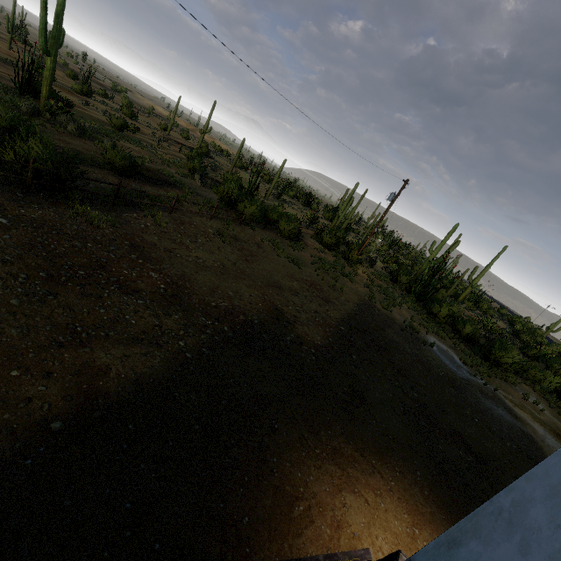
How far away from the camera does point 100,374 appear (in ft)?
14.3

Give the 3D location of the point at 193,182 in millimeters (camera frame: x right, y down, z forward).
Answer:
(-7326, -8210, 23562)

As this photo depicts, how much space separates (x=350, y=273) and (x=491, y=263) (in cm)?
2921

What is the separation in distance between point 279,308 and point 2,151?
927 centimetres

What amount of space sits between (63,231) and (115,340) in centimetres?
453

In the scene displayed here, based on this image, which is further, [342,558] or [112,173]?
[112,173]

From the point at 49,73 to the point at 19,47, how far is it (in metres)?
78.2

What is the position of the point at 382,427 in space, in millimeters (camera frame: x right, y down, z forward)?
(2524, 3629, 6934)

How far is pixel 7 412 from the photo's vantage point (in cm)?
339

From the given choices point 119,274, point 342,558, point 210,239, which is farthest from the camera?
point 210,239

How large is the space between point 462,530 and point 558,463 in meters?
1.03

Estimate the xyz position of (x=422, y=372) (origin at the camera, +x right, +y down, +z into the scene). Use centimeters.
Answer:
(595, 387, 1173)

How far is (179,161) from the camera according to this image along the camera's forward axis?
3028cm

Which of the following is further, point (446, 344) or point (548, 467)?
point (446, 344)

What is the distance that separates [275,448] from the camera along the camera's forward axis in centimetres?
478

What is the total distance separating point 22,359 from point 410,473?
24.3 ft

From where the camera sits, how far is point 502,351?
18.1 m

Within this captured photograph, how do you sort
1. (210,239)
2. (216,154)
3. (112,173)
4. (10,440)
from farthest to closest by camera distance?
1. (216,154)
2. (112,173)
3. (210,239)
4. (10,440)

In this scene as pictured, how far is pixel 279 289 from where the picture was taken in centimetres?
1149

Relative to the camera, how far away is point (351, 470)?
17.2 ft

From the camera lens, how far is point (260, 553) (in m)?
3.45

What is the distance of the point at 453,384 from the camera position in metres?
12.5

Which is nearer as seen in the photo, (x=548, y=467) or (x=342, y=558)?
(x=548, y=467)
